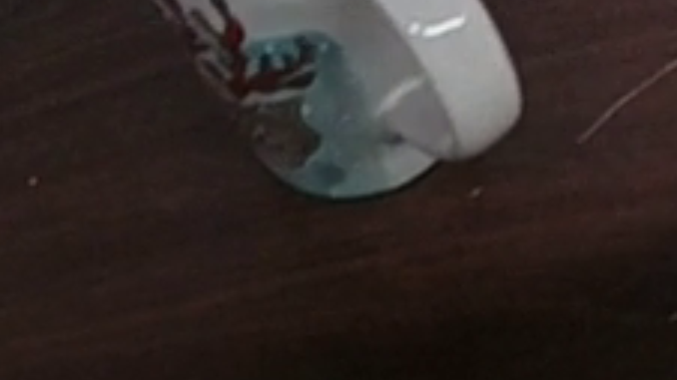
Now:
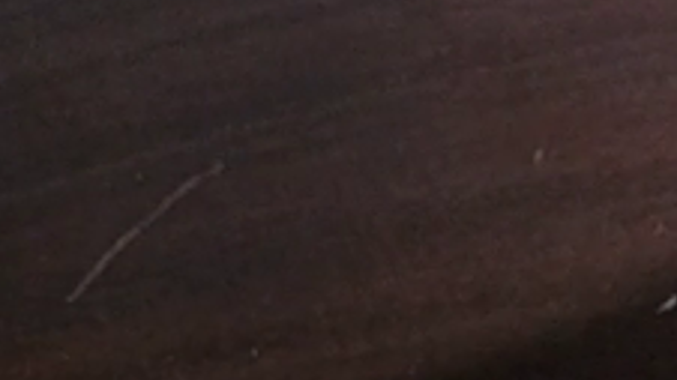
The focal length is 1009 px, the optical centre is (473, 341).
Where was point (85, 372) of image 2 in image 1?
[590, 193]
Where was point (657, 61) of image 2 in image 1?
out of view
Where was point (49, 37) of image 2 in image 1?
out of view
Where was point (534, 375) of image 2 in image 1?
out of view
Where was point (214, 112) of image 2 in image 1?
out of view
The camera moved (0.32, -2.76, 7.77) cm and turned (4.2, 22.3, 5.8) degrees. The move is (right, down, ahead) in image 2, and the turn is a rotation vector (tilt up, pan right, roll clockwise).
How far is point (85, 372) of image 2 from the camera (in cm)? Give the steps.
Same point in image 1: (590, 193)
Lens distortion: too large to triangulate
Depth by eye ≈ 22.5 cm
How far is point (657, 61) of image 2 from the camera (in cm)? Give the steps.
Same point in image 1: out of view, so can't triangulate
Depth by eye ≈ 30.9 cm
